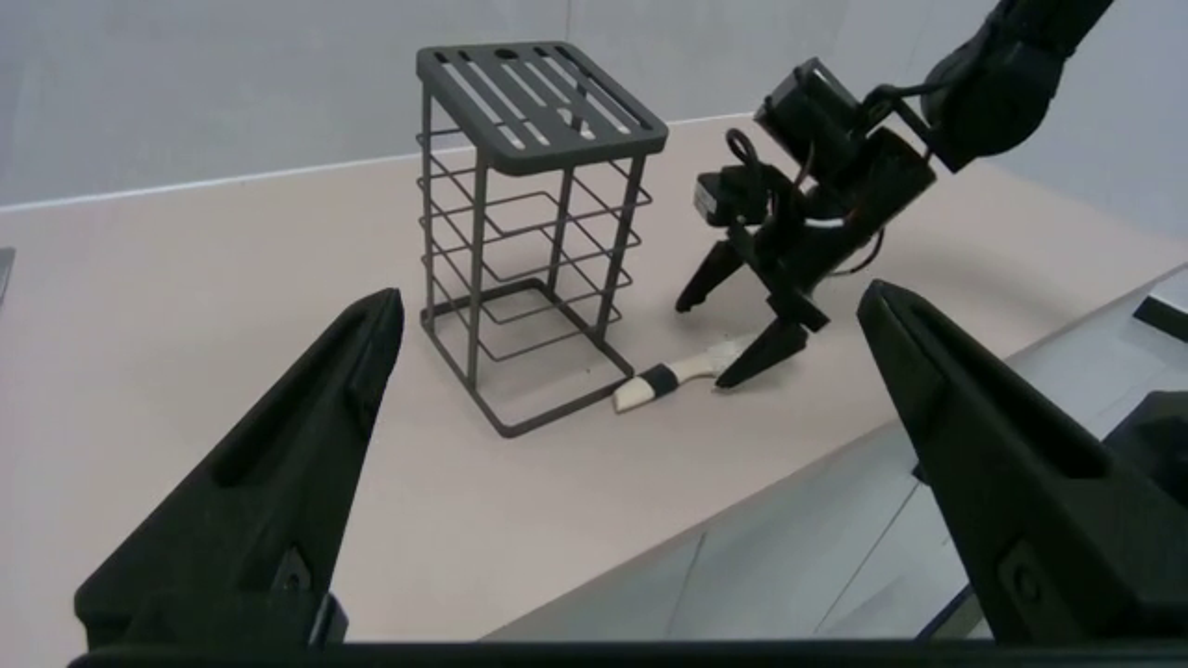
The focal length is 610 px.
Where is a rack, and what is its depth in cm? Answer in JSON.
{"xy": [546, 117], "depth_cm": 34.4}
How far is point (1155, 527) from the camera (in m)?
0.07
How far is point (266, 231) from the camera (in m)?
0.58
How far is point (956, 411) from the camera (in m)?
0.10
